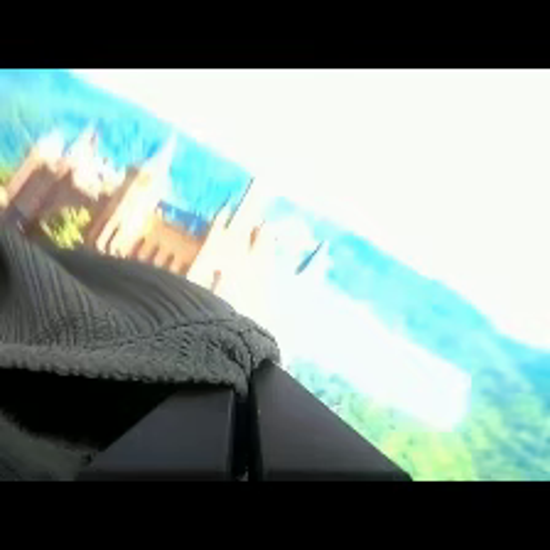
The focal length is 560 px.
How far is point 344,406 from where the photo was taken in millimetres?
434

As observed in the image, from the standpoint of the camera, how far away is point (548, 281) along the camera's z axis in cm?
48.0

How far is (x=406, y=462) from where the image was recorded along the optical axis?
0.43 metres
